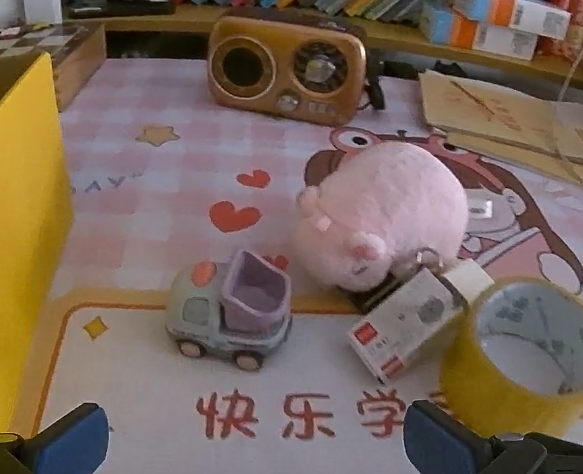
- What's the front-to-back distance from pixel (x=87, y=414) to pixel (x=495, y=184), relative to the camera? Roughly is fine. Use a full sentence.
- The additional distance from the camera to pixel (x=495, y=184), beyond pixel (x=87, y=414), is 30cm.
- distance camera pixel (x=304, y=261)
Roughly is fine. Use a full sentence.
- The distance between the lens and pixel (x=304, y=261) is 27cm.
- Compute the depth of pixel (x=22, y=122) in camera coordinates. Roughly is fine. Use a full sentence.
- The distance between the camera and pixel (x=22, y=122) comes out to 22cm.
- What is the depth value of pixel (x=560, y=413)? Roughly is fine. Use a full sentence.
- The picture puts pixel (x=560, y=413) at a depth of 21cm.
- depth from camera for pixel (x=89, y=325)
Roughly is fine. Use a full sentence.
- The estimated depth of pixel (x=89, y=325) from the camera is 26cm.
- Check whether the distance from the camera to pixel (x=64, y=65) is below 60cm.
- Yes
